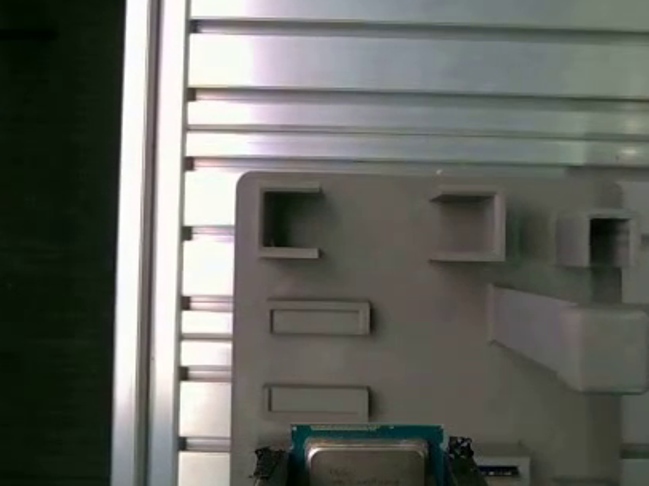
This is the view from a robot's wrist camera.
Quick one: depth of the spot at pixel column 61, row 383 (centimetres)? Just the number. 120.1
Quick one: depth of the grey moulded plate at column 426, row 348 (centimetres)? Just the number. 35.3
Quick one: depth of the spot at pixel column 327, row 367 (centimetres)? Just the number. 35.3
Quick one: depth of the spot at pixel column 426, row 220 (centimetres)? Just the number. 35.3
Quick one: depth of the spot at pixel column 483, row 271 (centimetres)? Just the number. 35.3
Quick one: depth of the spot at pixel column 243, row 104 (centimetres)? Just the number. 36.2
